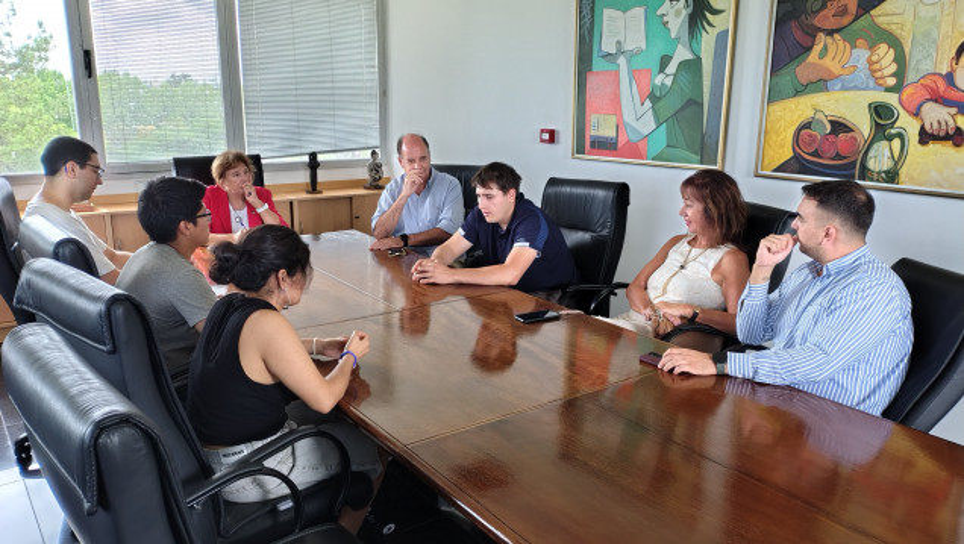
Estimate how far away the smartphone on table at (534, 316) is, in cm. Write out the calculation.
Edge pixels: (515, 319), (560, 313)
True size ~ 15.2 cm
Size in pixels = sqrt((560 - 515)**2 + (319 - 313)**2) = 45 px
Focal length ~ 700 px
Depth = focal length * true size / size in pixels = 700 * 15.2 / 45 = 236.4 cm
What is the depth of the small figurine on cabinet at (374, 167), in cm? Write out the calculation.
Edge pixels: (377, 150), (373, 189)
True size ~ 32.8 cm
Size in pixels = sqrt((377 - 373)**2 + (189 - 150)**2) = 39 px
Depth = focal length * true size / size in pixels = 700 * 32.8 / 39 = 588.7 cm
